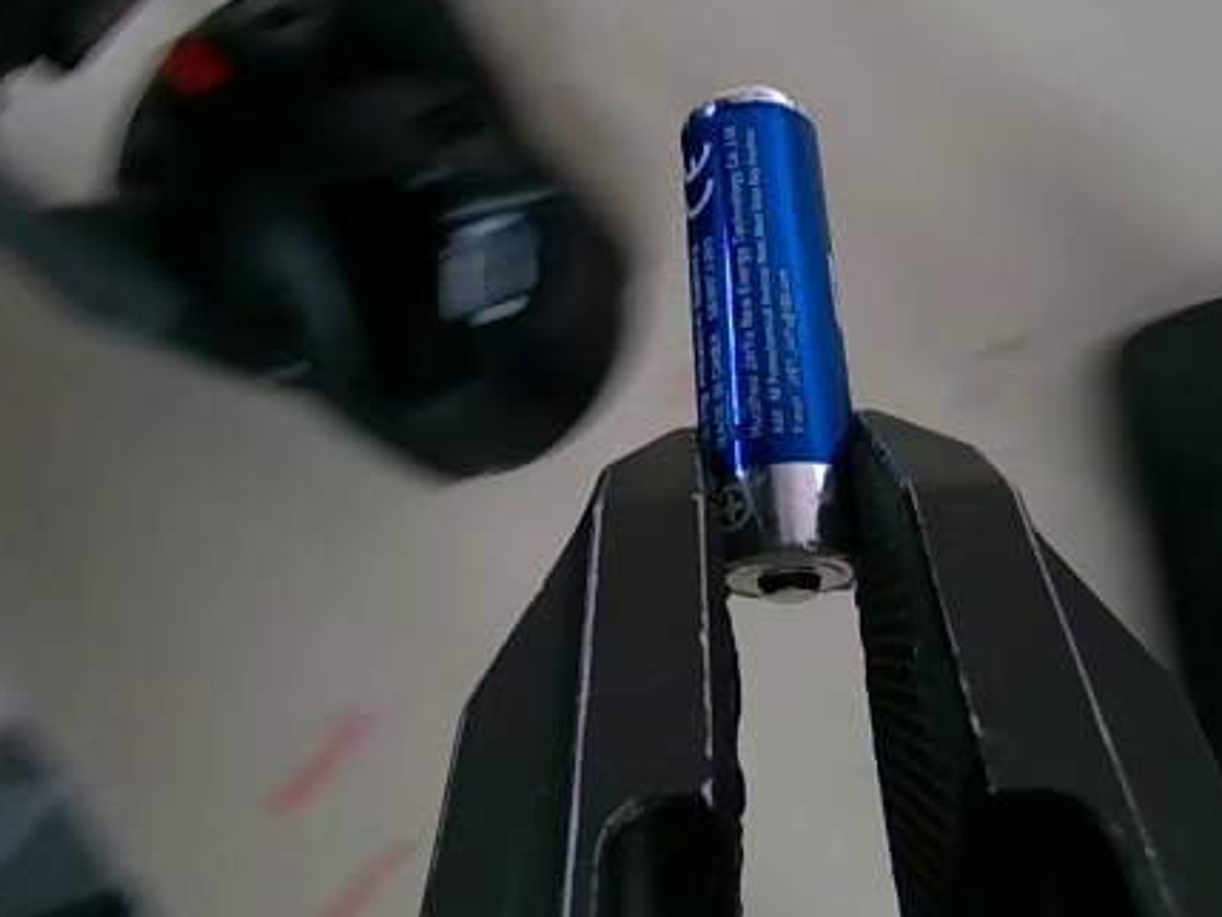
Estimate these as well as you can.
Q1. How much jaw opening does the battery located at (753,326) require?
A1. Just about 14 mm.

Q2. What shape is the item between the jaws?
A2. It is a cylinder.

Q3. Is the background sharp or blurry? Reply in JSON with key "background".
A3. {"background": "blurry"}

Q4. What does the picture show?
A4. A dark gripper holds a blue and silver cylindrical battery above a pale surface, with blurry dark objects in the background.

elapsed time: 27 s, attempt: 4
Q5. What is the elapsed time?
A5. The elapsed time is 27 s.

